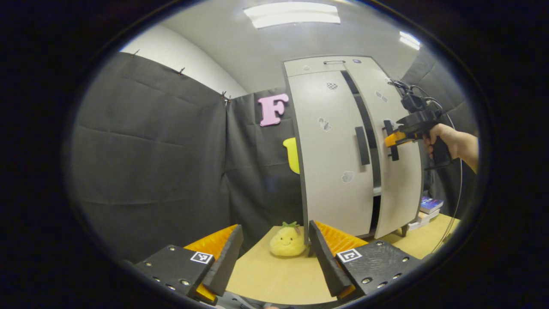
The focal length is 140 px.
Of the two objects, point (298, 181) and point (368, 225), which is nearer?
point (368, 225)

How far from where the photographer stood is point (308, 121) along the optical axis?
0.51m

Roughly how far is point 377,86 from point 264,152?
3.168 ft

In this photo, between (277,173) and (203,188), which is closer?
(203,188)

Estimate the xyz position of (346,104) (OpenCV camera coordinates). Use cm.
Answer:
(30.1, -24.5, 46.4)

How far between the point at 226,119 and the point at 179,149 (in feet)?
2.10

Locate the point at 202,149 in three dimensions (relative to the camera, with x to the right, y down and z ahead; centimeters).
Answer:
(-52.2, -6.2, 92.9)

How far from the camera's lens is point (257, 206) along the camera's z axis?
1106 millimetres

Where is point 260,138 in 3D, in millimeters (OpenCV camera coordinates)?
(-107, -180, 1157)

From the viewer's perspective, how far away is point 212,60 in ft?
5.19

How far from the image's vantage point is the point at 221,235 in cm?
11.3

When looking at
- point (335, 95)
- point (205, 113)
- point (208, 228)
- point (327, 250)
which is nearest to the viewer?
point (327, 250)

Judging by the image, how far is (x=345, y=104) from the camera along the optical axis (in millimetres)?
465

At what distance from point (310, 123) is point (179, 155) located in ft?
2.60

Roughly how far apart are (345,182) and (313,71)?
59.3cm

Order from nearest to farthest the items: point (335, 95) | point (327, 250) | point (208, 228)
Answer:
point (327, 250) → point (335, 95) → point (208, 228)

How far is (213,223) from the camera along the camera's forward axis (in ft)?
2.76

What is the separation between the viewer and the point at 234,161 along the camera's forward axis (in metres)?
1.17

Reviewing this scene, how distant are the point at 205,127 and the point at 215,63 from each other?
1.72 m

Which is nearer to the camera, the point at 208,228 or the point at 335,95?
the point at 335,95

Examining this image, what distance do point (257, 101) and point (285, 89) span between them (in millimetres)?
305

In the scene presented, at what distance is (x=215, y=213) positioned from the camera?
900 millimetres

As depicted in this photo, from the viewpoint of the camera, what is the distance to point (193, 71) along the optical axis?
3.922ft
